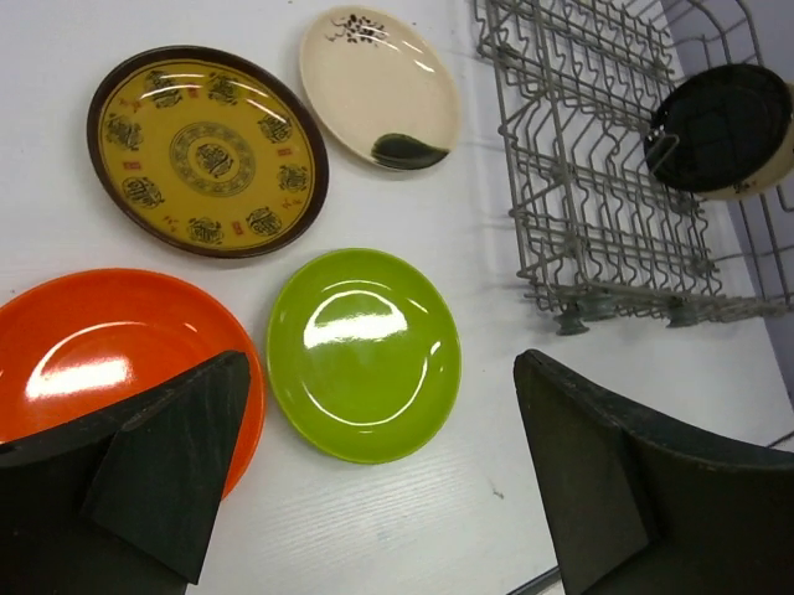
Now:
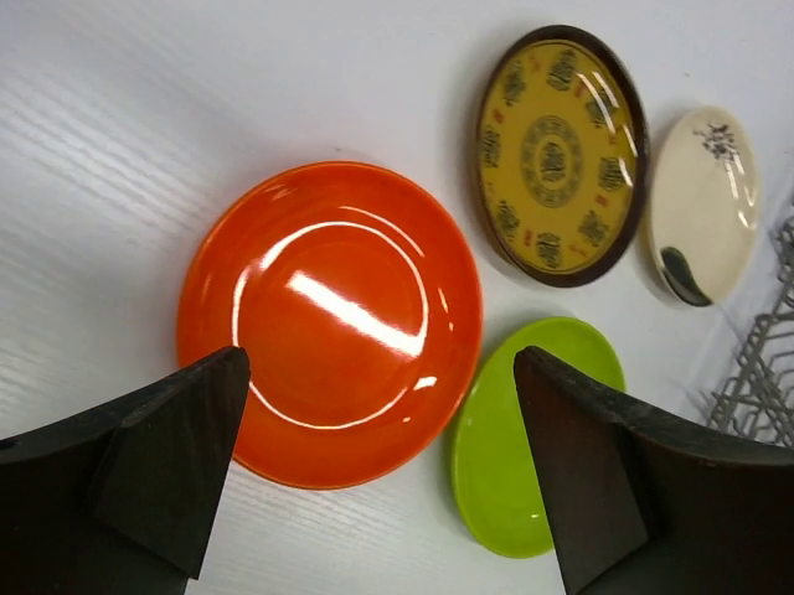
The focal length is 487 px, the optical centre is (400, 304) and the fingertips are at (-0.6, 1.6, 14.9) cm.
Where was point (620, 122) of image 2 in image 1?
[248, 86]
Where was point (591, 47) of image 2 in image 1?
[164, 57]
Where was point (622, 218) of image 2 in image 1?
[310, 152]
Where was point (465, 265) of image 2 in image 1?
[193, 294]
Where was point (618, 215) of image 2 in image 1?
[306, 151]
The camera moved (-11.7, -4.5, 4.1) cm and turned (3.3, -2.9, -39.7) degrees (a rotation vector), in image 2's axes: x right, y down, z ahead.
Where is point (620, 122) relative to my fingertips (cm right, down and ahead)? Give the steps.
Same point in image 1: (248, 86)
Lens distortion: small
With the camera's turn undone = (248, 86) rotated by (-3.3, 2.9, 39.7) degrees = (435, 81)
Shift in x = 435 − 620 = -185 px
Pixels from centre = 435 − 400 = 35 px
Depth = (focal length × move right − pixels from centre × move ahead) / shift = (487 × (-11.7) − 35 × 4.1) / (-185) = (-5697.9 − 143.5) / (-185) = -5841.4 / (-185) = 31.6 cm
Right of the camera ≈ 14.5 cm
Down from the camera ≈ -12.0 cm
Offset = (right, down, depth) − fingertips = (14.5, -12.0, 31.6) − (-0.6, 1.6, 14.9) = (15.1, -13.6, 16.7) cm
Between the fingers? no
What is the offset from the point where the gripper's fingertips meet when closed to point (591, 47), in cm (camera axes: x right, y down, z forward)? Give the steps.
Same point in image 1: (164, 57)
Lens distortion: small
With the camera's turn undone = (164, 57) rotated by (-3.3, 2.9, 39.7) degrees = (390, 12)
Shift in x = 390 − 591 = -201 px
Pixels from centre = 390 − 400 = -10 px
Depth = (focal length × move right − pixels from centre × move ahead) / shift = (487 × (-11.7) − (-10) × 4.1) / (-201) = (-5697.9 − (-41)) / (-201) = -5656.9 / (-201) = 28.1 cm
Right of the camera ≈ 11.2 cm
Down from the camera ≈ -15.0 cm
Offset = (right, down, depth) − fingertips = (11.2, -15.0, 28.1) − (-0.6, 1.6, 14.9) = (11.8, -16.6, 13.2) cm
Between the fingers? no
